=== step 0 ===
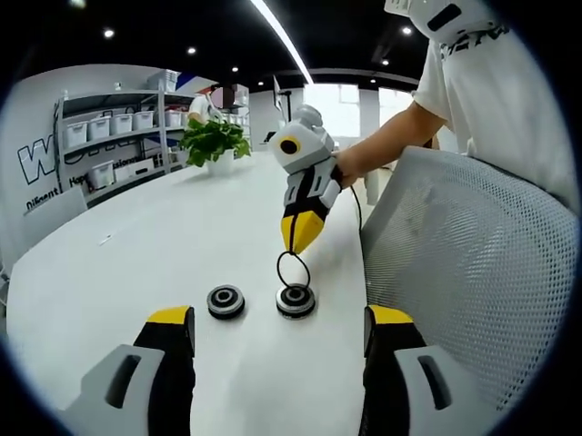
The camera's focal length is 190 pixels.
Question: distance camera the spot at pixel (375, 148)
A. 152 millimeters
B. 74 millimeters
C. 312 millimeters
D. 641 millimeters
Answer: C

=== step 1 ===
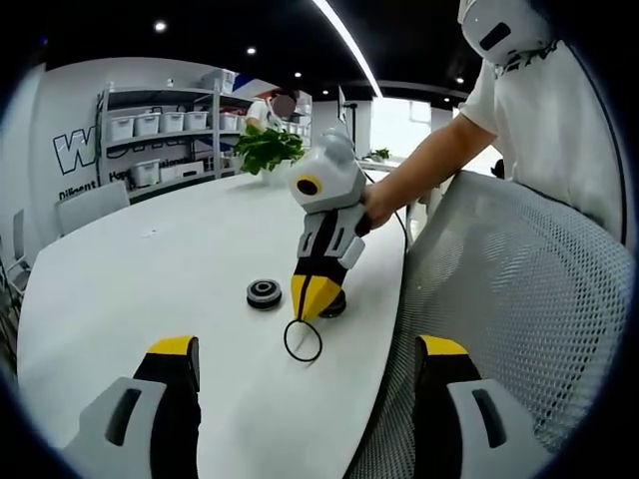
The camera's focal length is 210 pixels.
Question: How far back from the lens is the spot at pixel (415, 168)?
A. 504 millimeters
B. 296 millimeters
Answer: B

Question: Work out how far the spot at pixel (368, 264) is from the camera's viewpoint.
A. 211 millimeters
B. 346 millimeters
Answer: B

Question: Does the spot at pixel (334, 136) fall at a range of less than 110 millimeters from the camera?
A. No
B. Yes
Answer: A

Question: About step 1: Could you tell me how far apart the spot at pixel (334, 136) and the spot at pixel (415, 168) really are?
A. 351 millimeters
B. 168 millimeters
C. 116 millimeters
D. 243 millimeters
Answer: B

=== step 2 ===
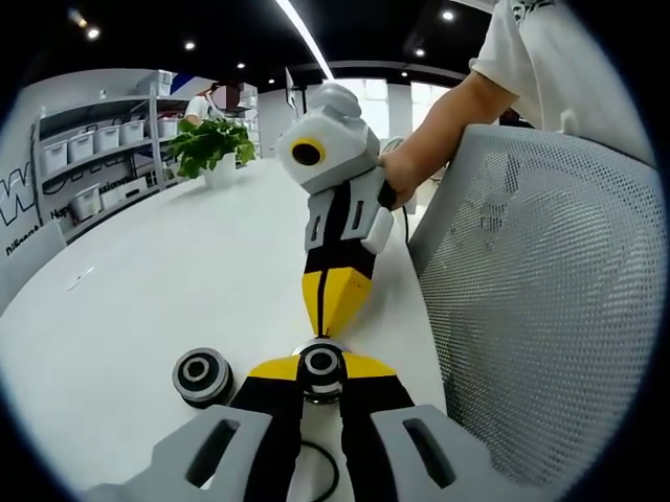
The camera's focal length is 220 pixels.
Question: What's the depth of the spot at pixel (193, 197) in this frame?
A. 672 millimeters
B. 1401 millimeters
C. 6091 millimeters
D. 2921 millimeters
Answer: A

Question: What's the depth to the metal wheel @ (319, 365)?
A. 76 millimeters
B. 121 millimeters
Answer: B

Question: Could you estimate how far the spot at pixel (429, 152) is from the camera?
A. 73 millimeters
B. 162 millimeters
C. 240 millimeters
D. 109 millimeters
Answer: C

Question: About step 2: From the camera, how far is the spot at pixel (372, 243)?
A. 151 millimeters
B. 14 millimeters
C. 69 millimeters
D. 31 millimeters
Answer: A

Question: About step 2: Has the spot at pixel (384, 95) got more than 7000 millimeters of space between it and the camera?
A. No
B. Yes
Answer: A

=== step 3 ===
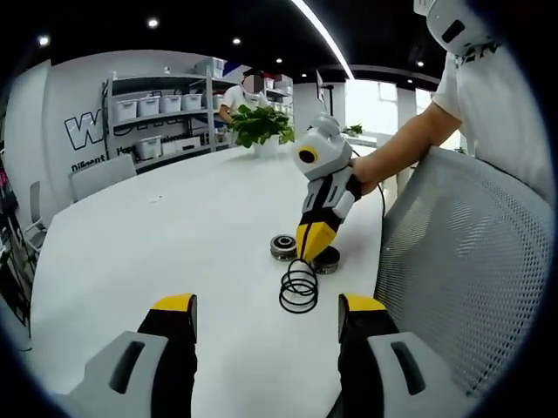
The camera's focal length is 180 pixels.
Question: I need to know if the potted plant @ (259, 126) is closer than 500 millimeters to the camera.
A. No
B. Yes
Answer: A

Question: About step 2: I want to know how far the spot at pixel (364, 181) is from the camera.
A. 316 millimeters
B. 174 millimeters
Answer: B

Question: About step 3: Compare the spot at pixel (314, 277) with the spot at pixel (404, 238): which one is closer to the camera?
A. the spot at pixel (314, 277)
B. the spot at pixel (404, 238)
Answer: A

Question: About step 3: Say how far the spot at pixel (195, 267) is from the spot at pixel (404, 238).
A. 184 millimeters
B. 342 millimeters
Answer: B

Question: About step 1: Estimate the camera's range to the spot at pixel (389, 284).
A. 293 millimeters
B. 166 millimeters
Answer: A

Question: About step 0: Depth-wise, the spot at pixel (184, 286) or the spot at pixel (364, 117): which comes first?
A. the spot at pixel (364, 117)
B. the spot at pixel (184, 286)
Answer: B

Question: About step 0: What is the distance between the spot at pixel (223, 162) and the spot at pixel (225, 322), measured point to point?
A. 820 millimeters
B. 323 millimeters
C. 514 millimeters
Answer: A

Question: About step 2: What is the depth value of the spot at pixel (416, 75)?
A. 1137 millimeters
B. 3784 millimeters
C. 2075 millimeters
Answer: B

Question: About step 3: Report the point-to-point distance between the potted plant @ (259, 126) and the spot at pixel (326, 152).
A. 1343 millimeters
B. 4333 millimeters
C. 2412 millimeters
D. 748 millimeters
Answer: D

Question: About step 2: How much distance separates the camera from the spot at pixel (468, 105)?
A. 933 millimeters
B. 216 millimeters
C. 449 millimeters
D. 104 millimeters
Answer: B

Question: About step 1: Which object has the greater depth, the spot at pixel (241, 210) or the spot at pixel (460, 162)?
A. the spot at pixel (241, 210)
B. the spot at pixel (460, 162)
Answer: A

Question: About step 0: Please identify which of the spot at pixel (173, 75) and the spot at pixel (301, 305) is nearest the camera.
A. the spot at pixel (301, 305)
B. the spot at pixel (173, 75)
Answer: A

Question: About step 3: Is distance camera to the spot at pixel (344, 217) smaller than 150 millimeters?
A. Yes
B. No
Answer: B

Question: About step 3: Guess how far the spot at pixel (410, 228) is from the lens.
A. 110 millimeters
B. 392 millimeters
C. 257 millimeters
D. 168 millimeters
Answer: C

